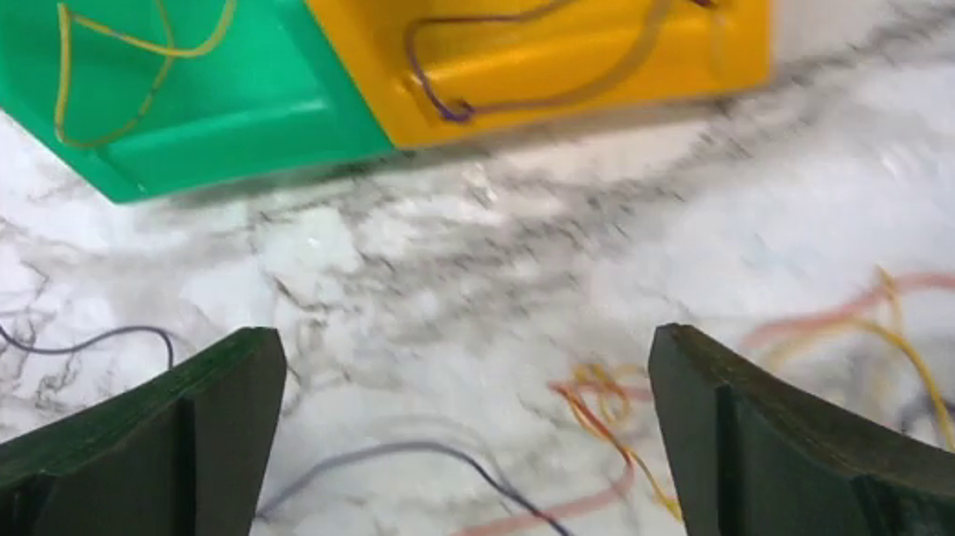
Query: Is the green plastic bin at [272, 116] located left or right of the gripper in the camera view?
Result: Left.
Query: Does a forward move of 4 centimeters take the gripper's fingertips past the green plastic bin at [272, 116]?
Result: Nope.
